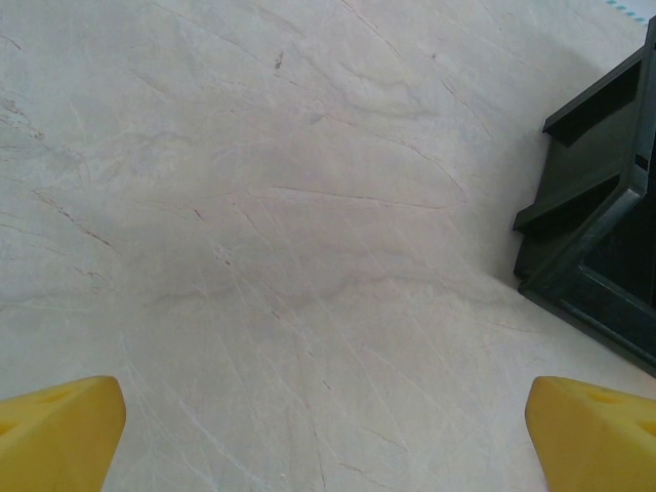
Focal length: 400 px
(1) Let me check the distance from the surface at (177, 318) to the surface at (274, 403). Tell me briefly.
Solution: The estimated distance from the surface at (274, 403) to the surface at (177, 318) is 55mm.
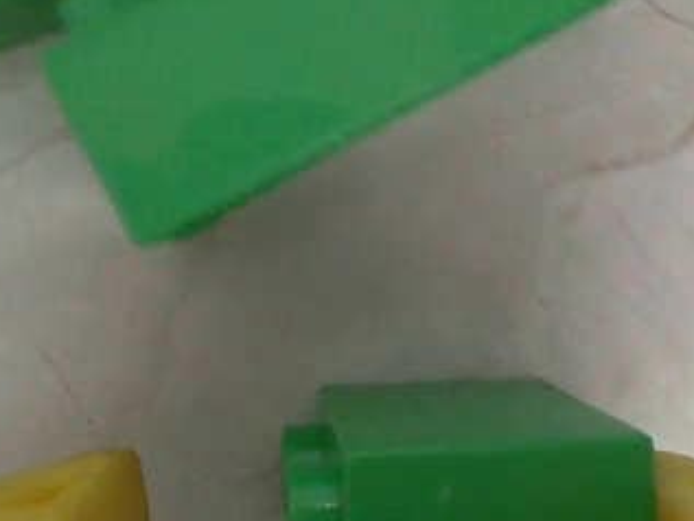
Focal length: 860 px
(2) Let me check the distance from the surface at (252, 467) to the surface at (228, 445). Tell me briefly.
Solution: The estimated distance from the surface at (228, 445) to the surface at (252, 467) is 4mm.
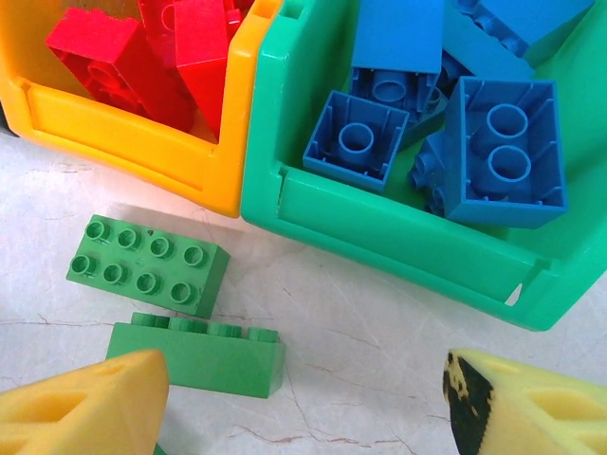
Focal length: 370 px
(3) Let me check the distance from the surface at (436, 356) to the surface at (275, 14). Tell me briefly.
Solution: The estimated distance from the surface at (275, 14) to the surface at (436, 356) is 144mm.
